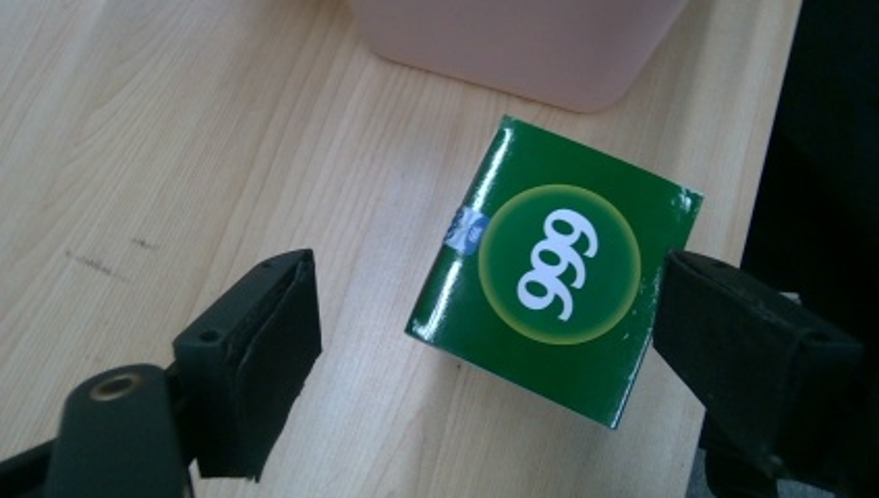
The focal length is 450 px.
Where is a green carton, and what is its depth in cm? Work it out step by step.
Pixel: (535, 306)
Edges: (509, 379), (606, 154)
Span in pixels = sqrt((606 - 509)^2 + (379 - 154)^2) = 245 px
Physical span: about 8.5 cm
Depth = focal length * physical span / span in pixels = 450 * 8.5 / 245 = 15.6 cm
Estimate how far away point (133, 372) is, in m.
0.064
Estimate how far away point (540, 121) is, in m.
0.245
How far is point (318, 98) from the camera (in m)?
0.255
